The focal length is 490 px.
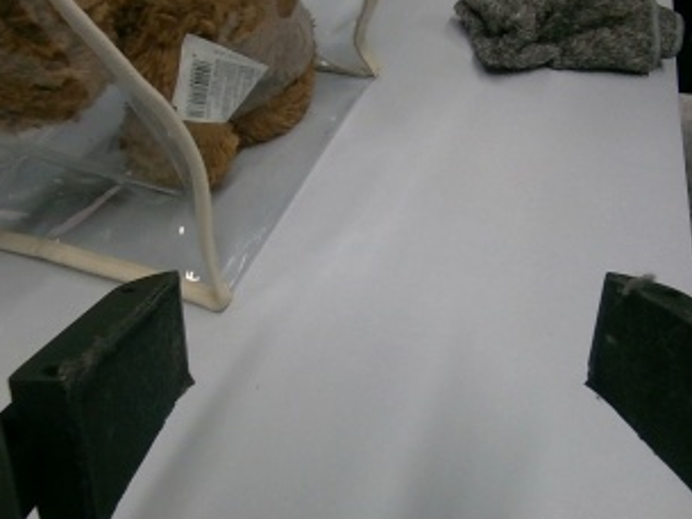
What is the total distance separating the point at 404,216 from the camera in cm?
28.8

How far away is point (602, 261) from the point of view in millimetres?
262

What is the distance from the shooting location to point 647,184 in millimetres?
301

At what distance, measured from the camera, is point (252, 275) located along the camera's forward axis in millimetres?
260

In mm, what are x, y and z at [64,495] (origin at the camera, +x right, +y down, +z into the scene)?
(-38, 32, 65)

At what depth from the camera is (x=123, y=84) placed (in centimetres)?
18.6

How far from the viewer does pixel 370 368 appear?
223 millimetres

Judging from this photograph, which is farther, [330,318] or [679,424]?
[330,318]

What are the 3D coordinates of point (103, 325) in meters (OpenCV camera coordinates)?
(-0.037, 0.010, 0.075)

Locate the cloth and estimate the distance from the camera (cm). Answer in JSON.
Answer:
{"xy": [561, 26], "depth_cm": 39.5}

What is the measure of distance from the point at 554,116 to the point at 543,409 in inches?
9.04

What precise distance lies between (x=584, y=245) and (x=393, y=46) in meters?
0.254

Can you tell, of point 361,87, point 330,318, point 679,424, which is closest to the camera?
point 679,424

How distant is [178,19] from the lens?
9.04 inches

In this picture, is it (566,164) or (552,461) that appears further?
(566,164)

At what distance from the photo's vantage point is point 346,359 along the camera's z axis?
22.6cm

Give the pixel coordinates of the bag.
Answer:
[91,182]

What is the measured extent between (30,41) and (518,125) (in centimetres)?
28.9

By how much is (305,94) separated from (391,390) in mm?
227
